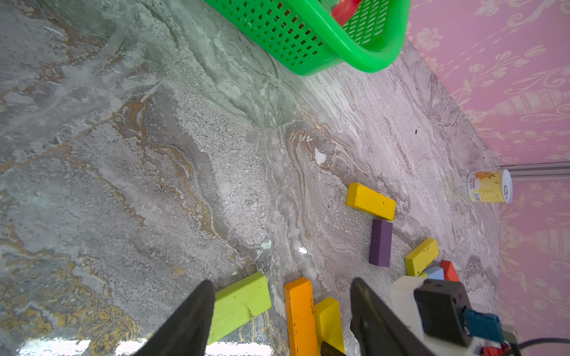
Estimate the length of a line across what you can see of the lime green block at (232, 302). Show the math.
Real size ≈ 3.5 cm
Edge pixels: (223, 288), (245, 323)
Apparent size = √((245 - 223)² + (323 - 288)²) = 41 px
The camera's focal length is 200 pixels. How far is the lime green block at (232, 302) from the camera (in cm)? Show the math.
Distance from the camera = focal length · real size / apparent size = 200 · 3.5 / 41 = 17.1 cm
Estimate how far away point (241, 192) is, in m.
0.20
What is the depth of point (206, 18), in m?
0.19
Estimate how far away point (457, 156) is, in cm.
48.5
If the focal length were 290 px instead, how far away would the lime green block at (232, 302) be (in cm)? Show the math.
Distance from the camera = focal length · real size / apparent size = 290 · 3.5 / 41 = 24.8 cm
